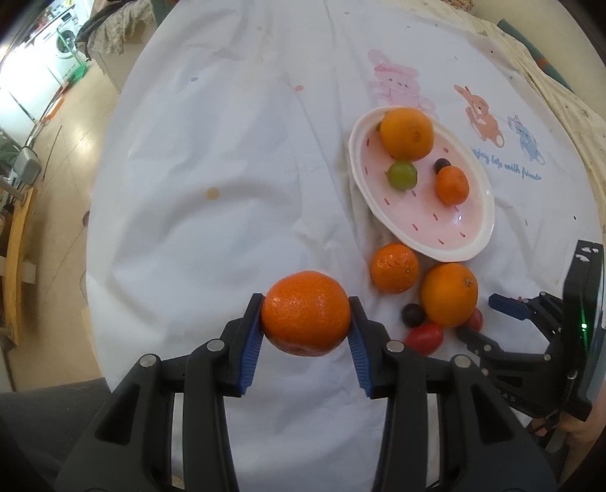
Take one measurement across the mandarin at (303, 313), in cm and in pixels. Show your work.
Physical size ≈ 3.9 cm
Opposite edges: (261, 313), (350, 313)
Size in the image = 350 − 261 = 89 px
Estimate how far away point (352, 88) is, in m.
0.25
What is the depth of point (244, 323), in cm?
8.9
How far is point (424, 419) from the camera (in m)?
0.04
